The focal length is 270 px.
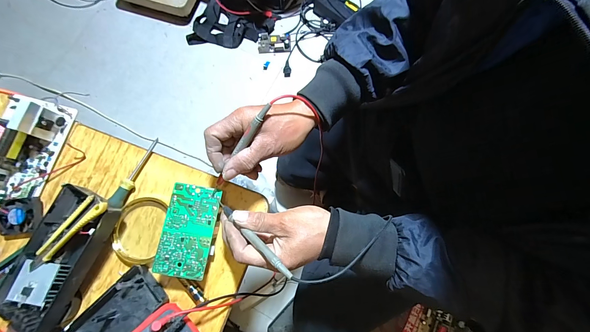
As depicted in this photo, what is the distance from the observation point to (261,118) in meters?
0.31

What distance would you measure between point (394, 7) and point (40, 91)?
124.7cm

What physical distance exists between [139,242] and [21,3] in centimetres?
134.1

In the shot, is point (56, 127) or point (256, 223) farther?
point (56, 127)

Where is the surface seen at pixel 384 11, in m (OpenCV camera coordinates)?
(0.109, -0.188, 0.333)

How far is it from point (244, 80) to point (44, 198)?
0.76 meters

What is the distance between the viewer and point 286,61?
1.03 metres

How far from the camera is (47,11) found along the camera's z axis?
1.08m

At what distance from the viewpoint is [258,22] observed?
1.05m

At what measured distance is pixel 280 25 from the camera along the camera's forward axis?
1060 mm

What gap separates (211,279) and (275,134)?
0.707ft

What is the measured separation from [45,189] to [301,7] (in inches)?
40.25

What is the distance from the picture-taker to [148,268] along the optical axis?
1.220 feet

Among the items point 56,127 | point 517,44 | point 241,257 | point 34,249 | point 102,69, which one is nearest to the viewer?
point 517,44

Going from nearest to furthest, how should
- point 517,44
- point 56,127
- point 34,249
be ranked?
1. point 517,44
2. point 34,249
3. point 56,127

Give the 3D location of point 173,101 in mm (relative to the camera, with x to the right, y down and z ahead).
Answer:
(-444, -236, 1004)

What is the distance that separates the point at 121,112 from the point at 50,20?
0.52m

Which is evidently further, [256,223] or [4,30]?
[4,30]

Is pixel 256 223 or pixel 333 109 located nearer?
pixel 256 223

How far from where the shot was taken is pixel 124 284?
359 mm

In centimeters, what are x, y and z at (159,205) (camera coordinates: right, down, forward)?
(-19.6, 5.8, 39.4)

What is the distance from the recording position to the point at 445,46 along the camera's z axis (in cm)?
26.0

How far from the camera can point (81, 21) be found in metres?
1.08
